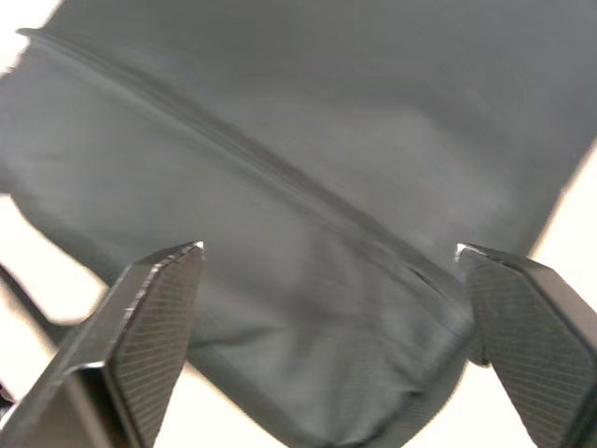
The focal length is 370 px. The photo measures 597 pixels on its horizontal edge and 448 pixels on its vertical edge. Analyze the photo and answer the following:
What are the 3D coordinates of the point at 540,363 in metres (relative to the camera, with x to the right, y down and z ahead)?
(0.046, 0.027, 0.068)

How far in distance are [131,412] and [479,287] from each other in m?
0.081

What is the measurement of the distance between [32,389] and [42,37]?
14.83 inches

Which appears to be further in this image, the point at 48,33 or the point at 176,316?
the point at 48,33

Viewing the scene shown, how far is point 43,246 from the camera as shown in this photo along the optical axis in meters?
0.251

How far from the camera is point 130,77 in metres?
0.263

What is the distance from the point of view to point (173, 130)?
0.768 ft

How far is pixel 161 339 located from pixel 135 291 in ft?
0.038

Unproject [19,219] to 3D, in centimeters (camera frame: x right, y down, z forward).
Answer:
(-20.7, -0.2, 26.8)

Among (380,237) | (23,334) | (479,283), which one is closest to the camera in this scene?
(479,283)

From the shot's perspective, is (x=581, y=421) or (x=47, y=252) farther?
(x=47, y=252)

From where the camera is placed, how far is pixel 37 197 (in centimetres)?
26.7

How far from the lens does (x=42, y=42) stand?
32.0 centimetres

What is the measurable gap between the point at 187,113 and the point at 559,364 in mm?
224

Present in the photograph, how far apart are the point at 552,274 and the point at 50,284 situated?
0.901ft

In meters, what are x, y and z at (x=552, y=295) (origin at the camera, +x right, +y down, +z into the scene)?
(0.048, 0.014, 0.068)

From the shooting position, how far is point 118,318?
2.50 inches

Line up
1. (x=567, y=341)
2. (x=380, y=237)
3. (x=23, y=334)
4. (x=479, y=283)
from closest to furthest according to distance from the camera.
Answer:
1. (x=567, y=341)
2. (x=479, y=283)
3. (x=380, y=237)
4. (x=23, y=334)

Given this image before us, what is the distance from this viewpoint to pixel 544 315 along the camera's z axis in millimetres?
67

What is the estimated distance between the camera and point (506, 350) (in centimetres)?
7.9

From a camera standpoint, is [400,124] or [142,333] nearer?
[142,333]

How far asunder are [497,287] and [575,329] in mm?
22

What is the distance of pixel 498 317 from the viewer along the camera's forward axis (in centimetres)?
8.2
